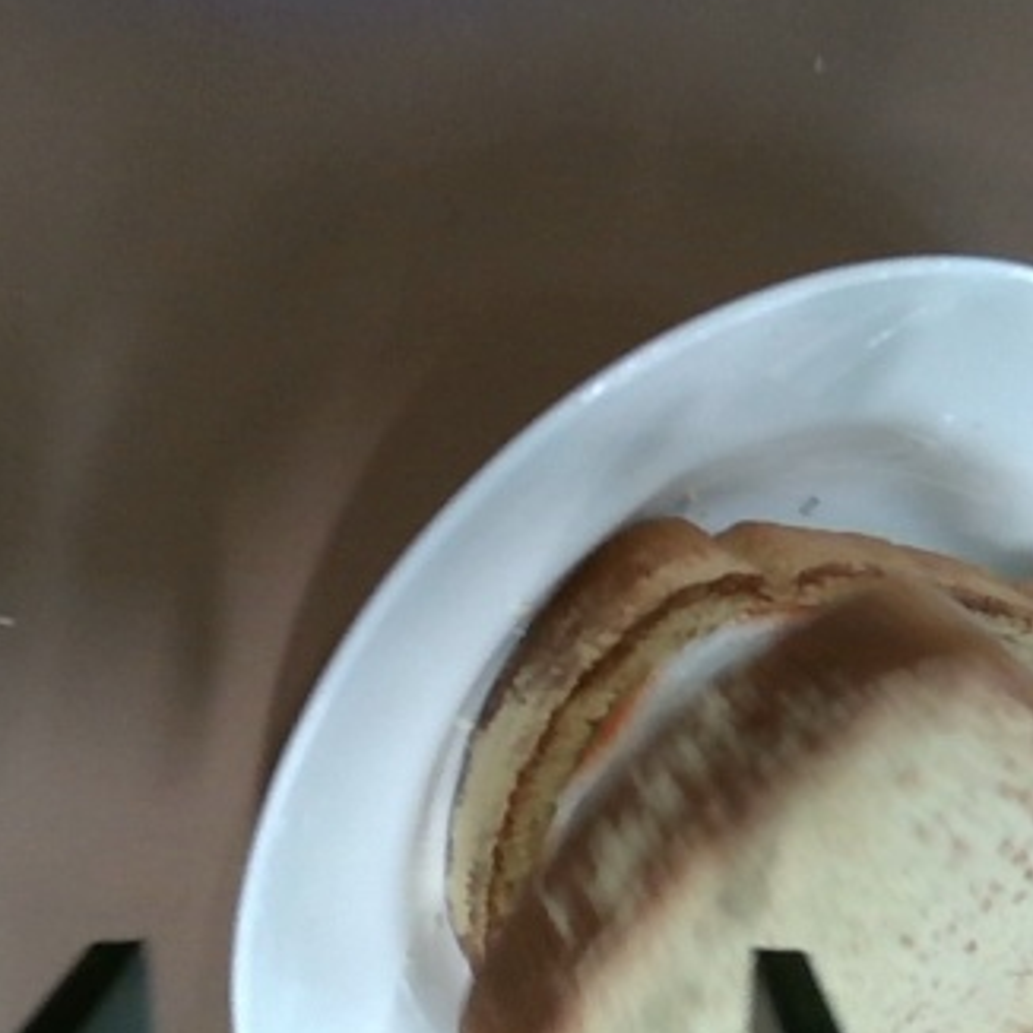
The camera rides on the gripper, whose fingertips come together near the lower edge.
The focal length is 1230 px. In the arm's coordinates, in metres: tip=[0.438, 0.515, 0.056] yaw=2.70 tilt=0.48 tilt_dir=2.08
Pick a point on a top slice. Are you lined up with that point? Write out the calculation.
Top slice: pixel (834, 930)
Where the gripper would land: (370, 826)
Gap right in the picture ≈ 0.057 m
Gap up in the picture ≈ -0.003 m
Picture right, in the arm's axes = (cos(yaw), sin(yaw)) = (cos(2.70), sin(2.70)) = (-0.904, 0.427)
Picture up, in the arm's axes = (-sin(yaw), cos(yaw)) = (-0.427, -0.904)
Move = gap right × picture right + gap up × picture up = 0.057 × (-0.904, 0.427) + (-0.003) × (-0.427, -0.904) = (-0.050, 0.027) m
New position = tip + move = (0.438, 0.515) + (-0.050, 0.027) = (0.388, 0.542) m
Distance to move = √((-0.050)² + 0.027²) = 0.057 m
Lined up (within 0.02 m)? 0.057 ≥ 0.02, so no
